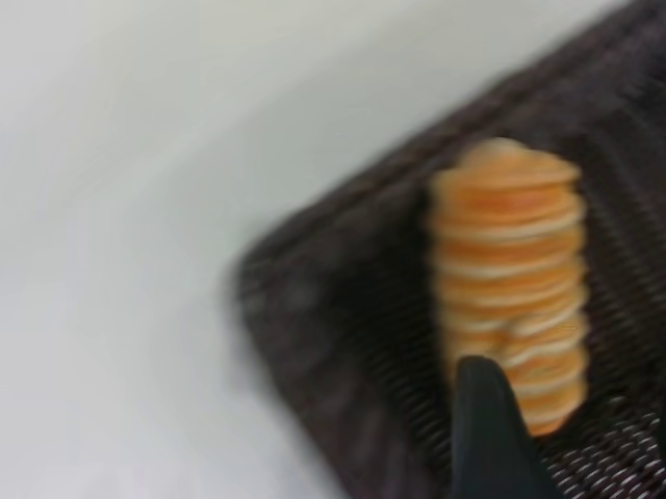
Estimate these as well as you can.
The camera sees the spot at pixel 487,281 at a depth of 303 mm.
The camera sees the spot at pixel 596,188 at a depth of 355 mm.
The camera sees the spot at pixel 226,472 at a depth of 347 mm.
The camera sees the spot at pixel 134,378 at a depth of 345 mm.
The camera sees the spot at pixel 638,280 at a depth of 355 mm.
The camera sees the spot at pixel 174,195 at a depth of 345 mm.
